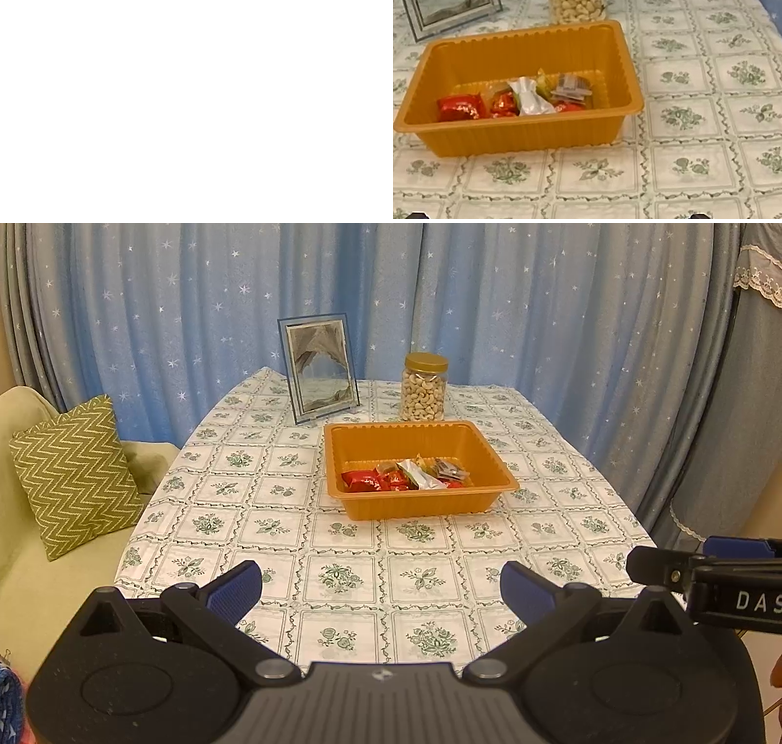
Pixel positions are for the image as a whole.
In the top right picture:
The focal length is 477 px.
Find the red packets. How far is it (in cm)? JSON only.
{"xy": [457, 107], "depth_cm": 57.2}
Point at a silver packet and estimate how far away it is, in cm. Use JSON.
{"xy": [527, 97], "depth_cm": 58.3}
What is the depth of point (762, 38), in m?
0.676
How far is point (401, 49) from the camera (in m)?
0.778
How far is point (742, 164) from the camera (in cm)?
47.8
